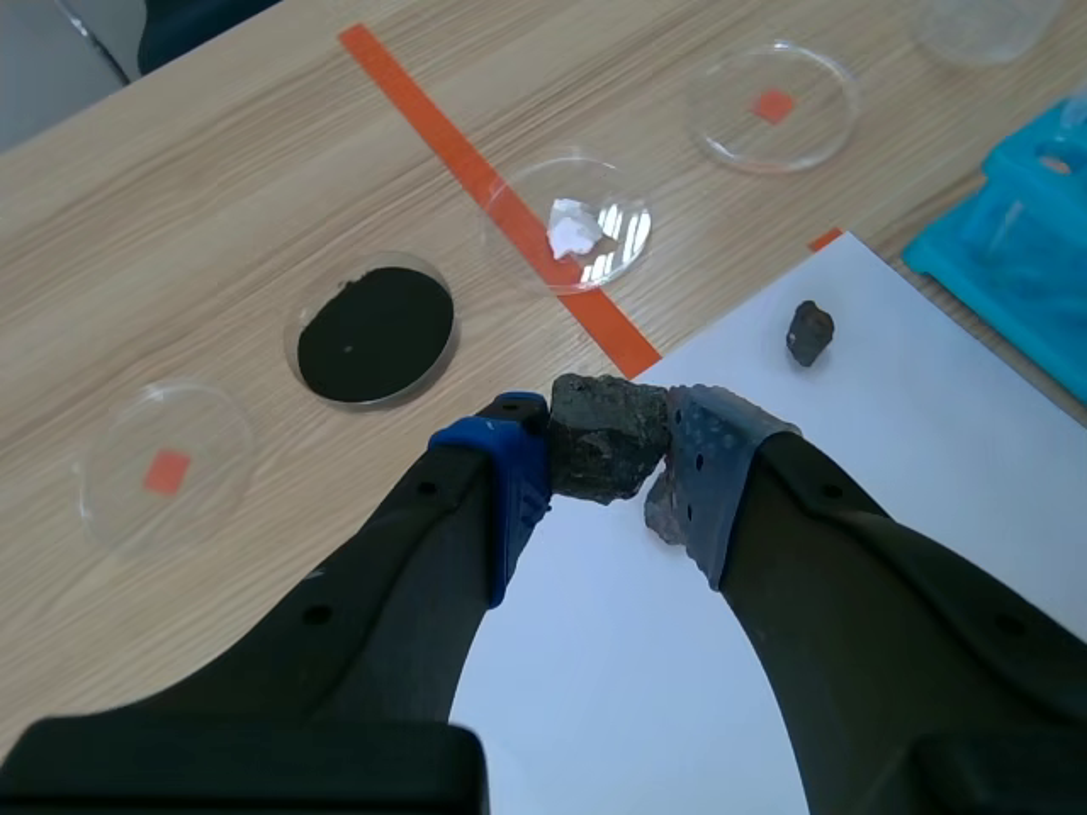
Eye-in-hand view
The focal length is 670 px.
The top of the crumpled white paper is 0.7 inches above the table.
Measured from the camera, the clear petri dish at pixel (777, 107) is 14.6 inches away.
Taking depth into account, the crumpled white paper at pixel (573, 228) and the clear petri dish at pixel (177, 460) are 9.0 inches apart.
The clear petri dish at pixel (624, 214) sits 14.0 inches from the camera.
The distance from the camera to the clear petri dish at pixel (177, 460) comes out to 13.0 inches.
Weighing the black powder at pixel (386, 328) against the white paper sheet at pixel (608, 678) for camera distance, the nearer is the white paper sheet.
